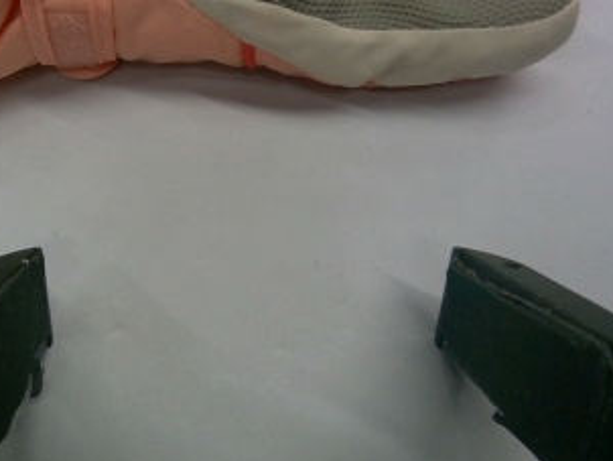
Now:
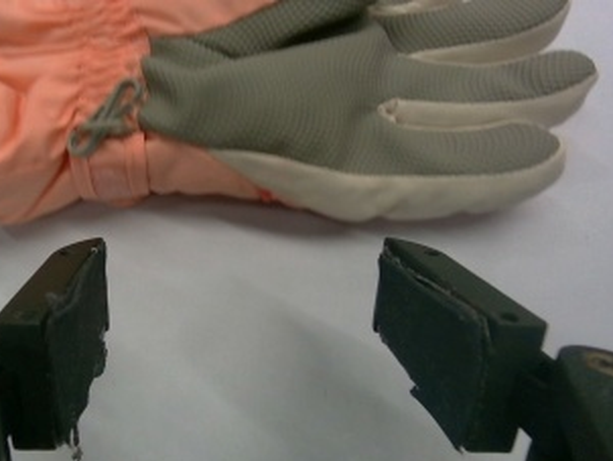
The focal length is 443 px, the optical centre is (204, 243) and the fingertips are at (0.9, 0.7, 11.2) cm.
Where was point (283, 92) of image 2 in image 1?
out of view
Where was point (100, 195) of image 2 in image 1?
[59, 59]
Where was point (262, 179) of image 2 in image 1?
[246, 30]
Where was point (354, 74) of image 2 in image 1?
out of view
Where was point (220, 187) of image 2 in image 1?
[198, 48]
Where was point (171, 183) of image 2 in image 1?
[142, 41]
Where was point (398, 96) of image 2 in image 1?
out of view
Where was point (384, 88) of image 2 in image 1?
out of view
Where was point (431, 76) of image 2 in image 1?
out of view
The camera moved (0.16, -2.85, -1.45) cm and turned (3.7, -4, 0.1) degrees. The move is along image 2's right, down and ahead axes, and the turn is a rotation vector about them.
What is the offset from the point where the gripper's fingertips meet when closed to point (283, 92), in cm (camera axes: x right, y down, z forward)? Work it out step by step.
Match in image 1: out of view, so can't triangulate
Estimated depth ≈ 12.6 cm
Right of the camera = (x - centre x) · depth / focal length = (283 - 204) · 12.6 / 443 = 2.2 cm
Down from the camera = (y - centre y) · depth / focal length = (92 - 243) · 12.6 / 443 = -4.3 cm
From the fingertips = (right, down, depth) - fingertips = (2.2, -4.3, 12.6) - (0.9, 0.7, 11.2) = (1.3, -5.0, 1.4) cm
Between the fingers? no
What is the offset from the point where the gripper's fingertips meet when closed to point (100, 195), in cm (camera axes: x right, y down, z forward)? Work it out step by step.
Match in image 1: (59, 59)
Lens distortion: small
With the camera's turn undone = (59, 59) rotated by (-3.7, 4, -0.1) degrees = (95, 95)
Shift in y = 95 - 195 = -100 px
Pixels from centre = 95 - 243 = -148 px
Depth = (focal length · move down - pixels from centre · move ahead) / shift = (443 · (-2.85) - (-148) · (-1.45)) / (-100) = (-1262.55 - 214.6) / (-100) = -1477.15 / (-100) = 14.8 cm
Right of the camera = (x - centre x) · depth / focal length = (100 - 204) · 14.8 / 443 = -3.5 cm
Down from the camera = (y - centre y) · depth / focal length = (195 - 243) · 14.8 / 443 = -1.6 cm
From the fingertips = (right, down, depth) - fingertips = (-3.5, -1.6, 14.8) - (0.9, 0.7, 11.2) = (-4.4, -2.3, 3.6) cm
Between the fingers? no
